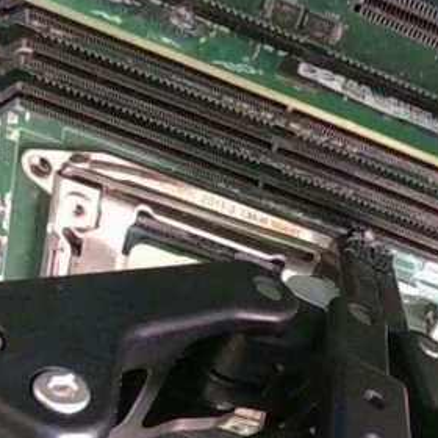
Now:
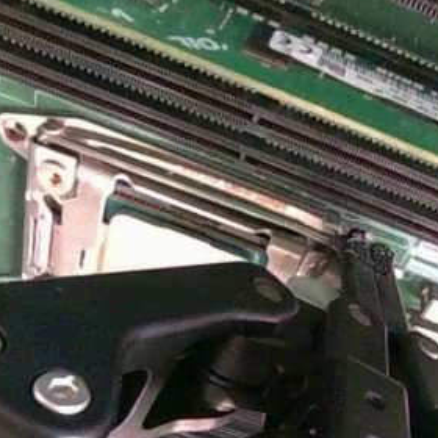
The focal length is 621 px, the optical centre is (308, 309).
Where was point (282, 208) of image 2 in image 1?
[296, 233]
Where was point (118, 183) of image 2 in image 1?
[139, 214]
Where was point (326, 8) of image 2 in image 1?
[340, 47]
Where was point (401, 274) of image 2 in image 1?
[407, 294]
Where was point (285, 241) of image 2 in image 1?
[300, 267]
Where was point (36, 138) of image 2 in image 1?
[61, 171]
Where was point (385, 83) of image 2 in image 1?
[400, 108]
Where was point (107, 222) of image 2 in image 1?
[126, 253]
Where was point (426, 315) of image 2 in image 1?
[432, 335]
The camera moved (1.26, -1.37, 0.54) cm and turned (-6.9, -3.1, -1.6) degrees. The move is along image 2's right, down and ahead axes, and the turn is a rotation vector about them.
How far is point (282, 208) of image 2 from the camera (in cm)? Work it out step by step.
Match in image 1: (296, 233)
Lens distortion: small
Corrected for the turn = (296, 233) rotated by (6.9, 3.1, 1.6) degrees = (333, 156)
Parallax in y = 156 - 208 = -52 px
Pixels from centre = 156 - 309 = -153 px
Depth = (focal length * move down - pixels from centre * move ahead) / parallax = (621 * (-1.37) - (-153) * 0.54) / (-52) = (-850.77 - (-82.62)) / (-52) = -768.15 / (-52) = 14.8 cm
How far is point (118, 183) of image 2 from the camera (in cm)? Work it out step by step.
Match in image 1: (139, 214)
Lens distortion: small
Corrected for the turn = (139, 214) rotated by (6.9, 3.1, 1.6) degrees = (174, 133)
Parallax in x = 174 - 118 = 56 px
Pixels from centre = 174 - 308 = -134 px
Depth = (focal length * move right - pixels from centre * move ahead) / parallax = (621 * 1.26 - (-134) * 0.54) / 56 = (782.46 - (-72.36)) / 56 = 854.82 / 56 = 15.3 cm
